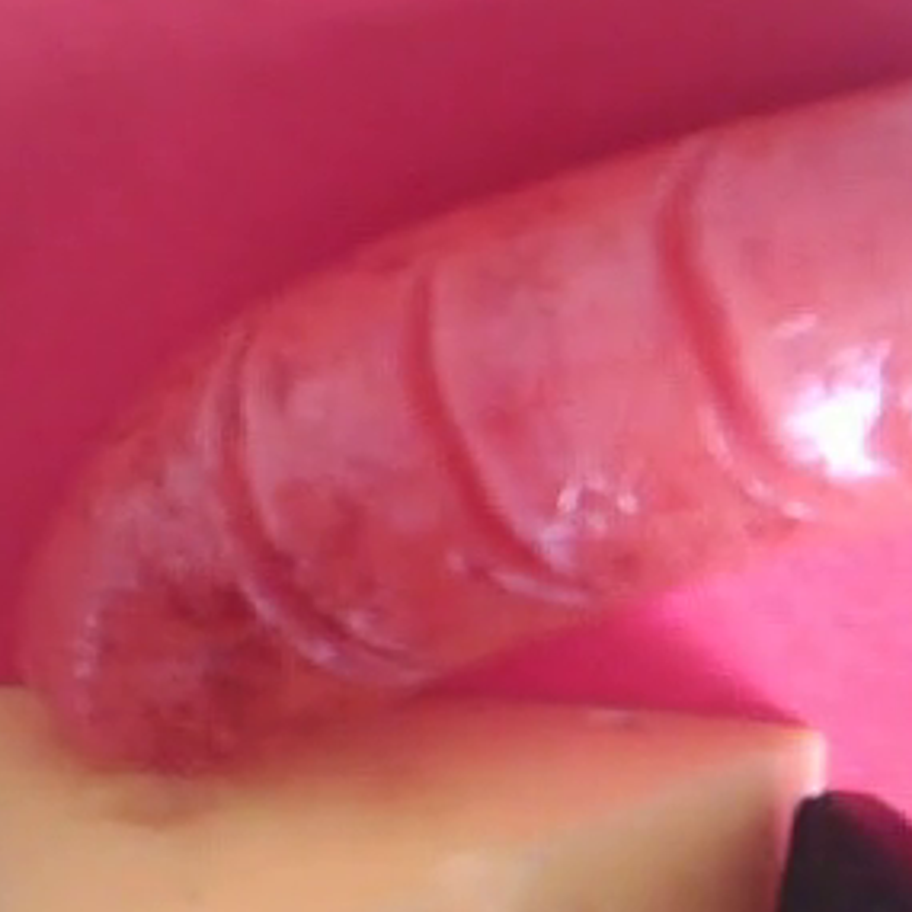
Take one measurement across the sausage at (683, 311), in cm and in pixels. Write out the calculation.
Real size ≈ 2.4 cm
Opposite edges: (638, 153), (752, 553)
Size in the image = sqrt((752 - 638)^2 + (553 - 153)^2) = 416 px
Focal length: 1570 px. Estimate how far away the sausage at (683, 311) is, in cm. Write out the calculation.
Distance = focal length * real size / size in the image = 1570 * 2.4 / 416 = 9.1 cm
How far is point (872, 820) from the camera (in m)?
0.10
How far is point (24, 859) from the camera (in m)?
0.09
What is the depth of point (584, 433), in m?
0.09
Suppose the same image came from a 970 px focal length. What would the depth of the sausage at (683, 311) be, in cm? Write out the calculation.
Distance = focal length * real size / size in the image = 970 * 2.4 / 416 = 5.6 cm
